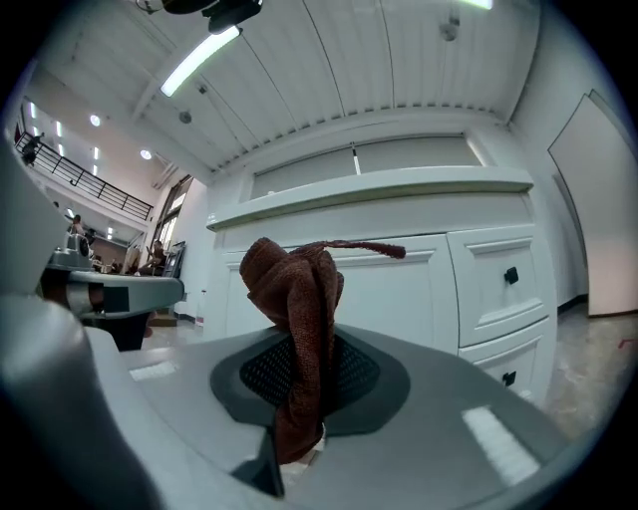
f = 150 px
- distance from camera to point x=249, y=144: 2.20 m
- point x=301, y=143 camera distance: 2.03 m
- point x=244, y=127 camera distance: 1.86 m
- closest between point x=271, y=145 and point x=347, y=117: Point x=347, y=117
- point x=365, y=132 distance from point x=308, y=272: 2.49 m
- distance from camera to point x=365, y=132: 1.79 m
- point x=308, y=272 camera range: 0.08 m
